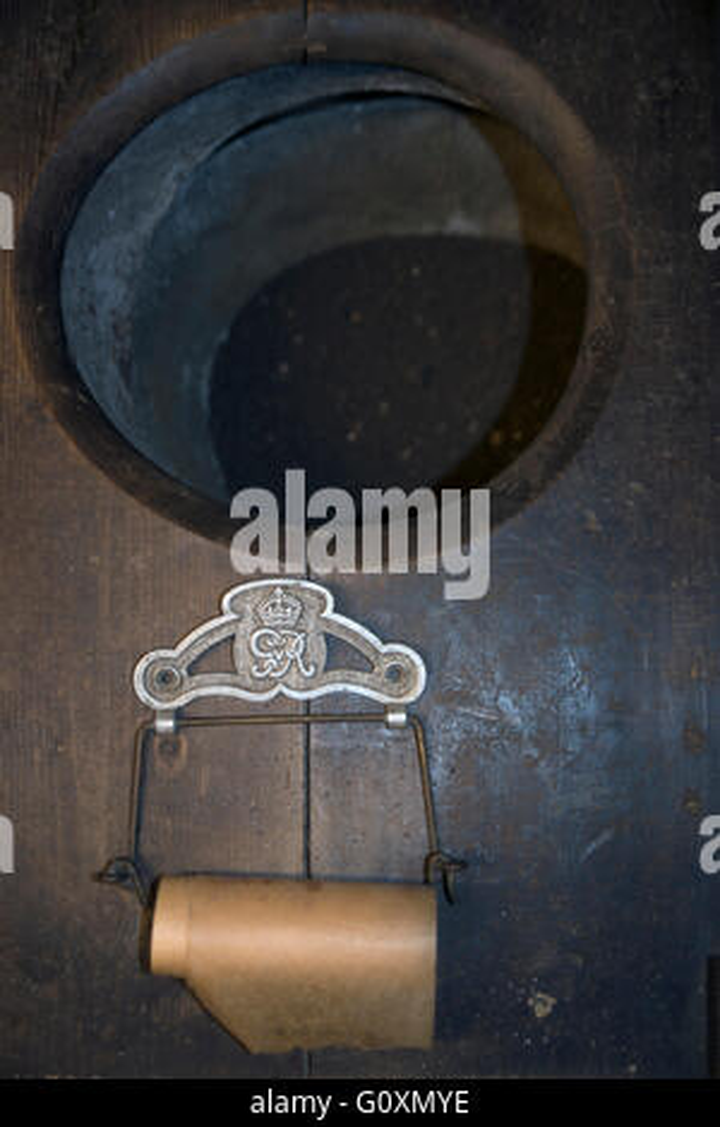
Tell me the distance from the camera to the ornate metal mounting plate at x=279, y=653. Measure in cm.
71.6
Next, the distance between the ornate metal mounting plate at x=279, y=653 and the brass toilet roll holder at x=282, y=909. Measure in cm.
10.2
The beige paper roll at x=303, y=960 and the spot at x=322, y=178: which one is nearer to the camera?
beige paper roll at x=303, y=960
I need the actual distance from the beige paper roll at x=303, y=960 to the spot at x=157, y=324, not the on-screen one. Measure in cm.
34.0
Given the spot at x=661, y=929 and the spot at x=157, y=324, return the one farther from the camera.
spot at x=157, y=324
